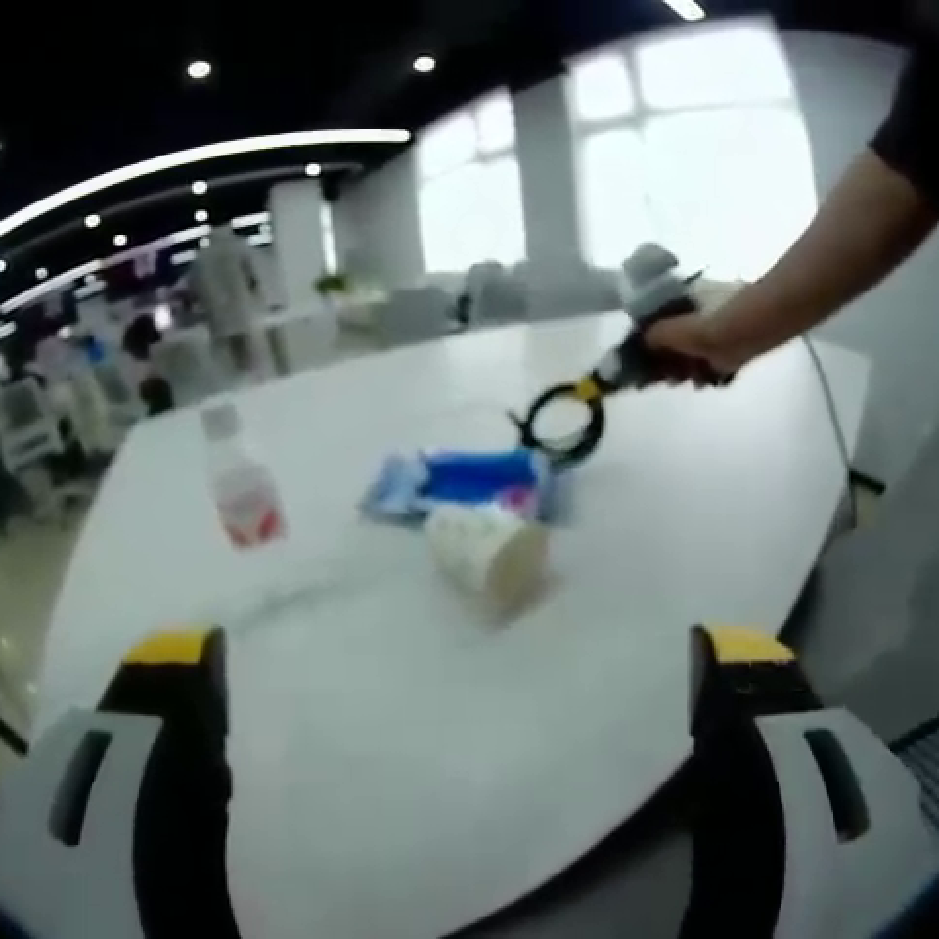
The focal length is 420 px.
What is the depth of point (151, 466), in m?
0.62
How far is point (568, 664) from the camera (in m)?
0.25
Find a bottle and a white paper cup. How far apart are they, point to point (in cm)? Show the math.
Bottle: at (243, 488), depth ≈ 28.1 cm
White paper cup: at (490, 552), depth ≈ 28.4 cm
Gap in the image plane ≈ 18.6 cm
Depth gap = 28.4 - 28.1 = 0.3 cm
Distance = √(gap in the image plane² + depth gap²) = √(18.6² + 0.3²) = 18.6 cm
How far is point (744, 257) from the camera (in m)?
1.79
